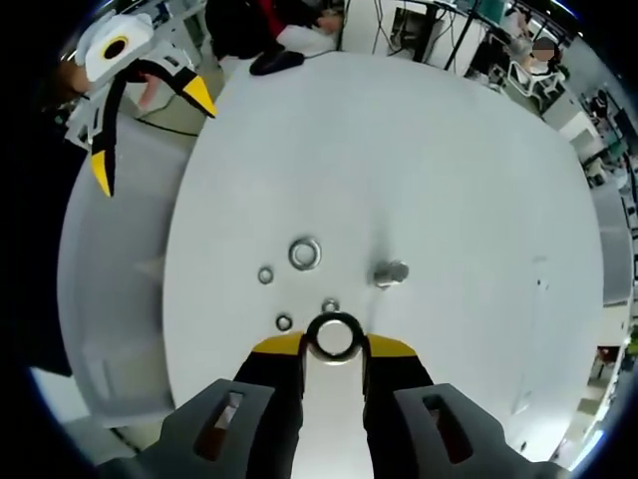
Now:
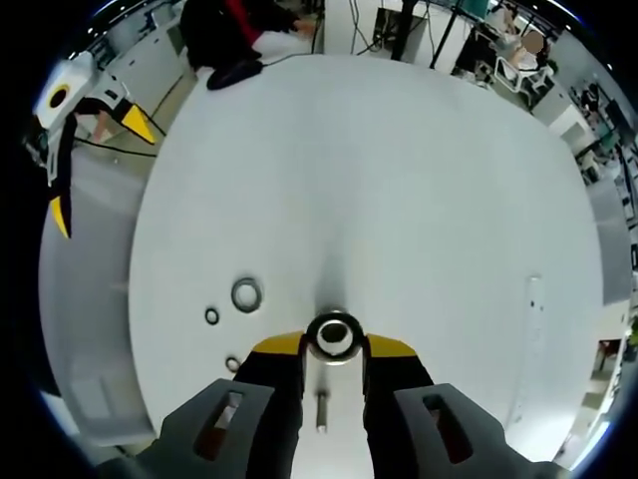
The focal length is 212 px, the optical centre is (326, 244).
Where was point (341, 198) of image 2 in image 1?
[385, 175]
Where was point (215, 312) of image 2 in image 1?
[270, 271]
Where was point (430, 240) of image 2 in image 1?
[456, 215]
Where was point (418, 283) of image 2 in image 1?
[448, 249]
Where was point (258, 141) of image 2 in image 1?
[308, 124]
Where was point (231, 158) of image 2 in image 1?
[283, 136]
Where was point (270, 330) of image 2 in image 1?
[325, 287]
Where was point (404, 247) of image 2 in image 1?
[436, 219]
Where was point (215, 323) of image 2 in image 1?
[269, 282]
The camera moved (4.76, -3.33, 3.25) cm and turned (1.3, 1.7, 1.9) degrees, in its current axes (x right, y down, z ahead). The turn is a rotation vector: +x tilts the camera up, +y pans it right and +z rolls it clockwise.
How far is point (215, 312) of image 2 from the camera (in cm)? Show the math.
Same point in image 1: (270, 271)
Lens distortion: too large to triangulate
Depth by eye ≈ 19.1 cm
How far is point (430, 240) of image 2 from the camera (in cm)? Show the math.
Same point in image 1: (456, 215)
Lens distortion: too large to triangulate
Depth by eye ≈ 20.8 cm
